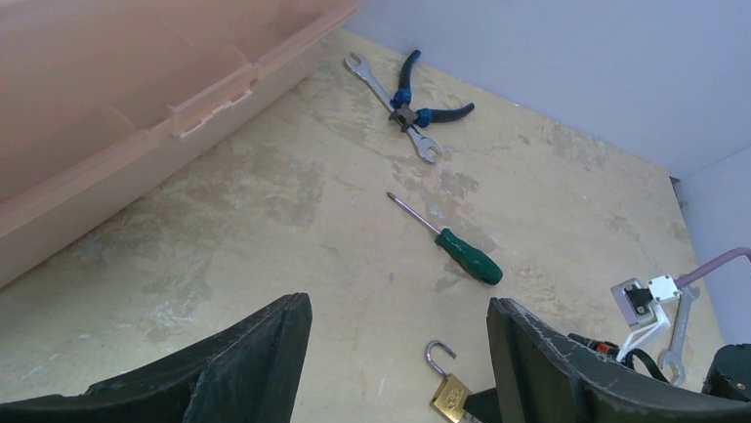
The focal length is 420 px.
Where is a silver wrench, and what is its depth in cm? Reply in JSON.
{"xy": [357, 64], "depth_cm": 52.4}
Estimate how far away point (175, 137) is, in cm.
27.7
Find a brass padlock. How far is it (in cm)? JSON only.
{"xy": [452, 392], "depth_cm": 41.1}
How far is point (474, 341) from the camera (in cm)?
45.4
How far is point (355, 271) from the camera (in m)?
0.416
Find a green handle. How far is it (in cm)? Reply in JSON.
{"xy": [479, 265], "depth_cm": 47.1}
